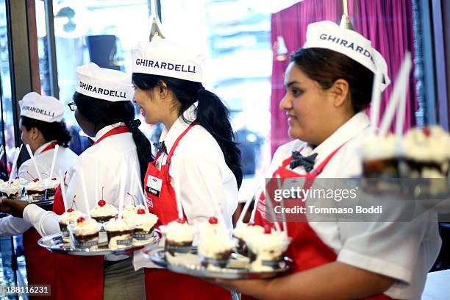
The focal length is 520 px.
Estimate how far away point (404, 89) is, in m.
0.920
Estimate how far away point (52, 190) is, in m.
2.906
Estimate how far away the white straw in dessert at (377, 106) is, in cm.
99.5
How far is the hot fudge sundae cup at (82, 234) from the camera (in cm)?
197.4
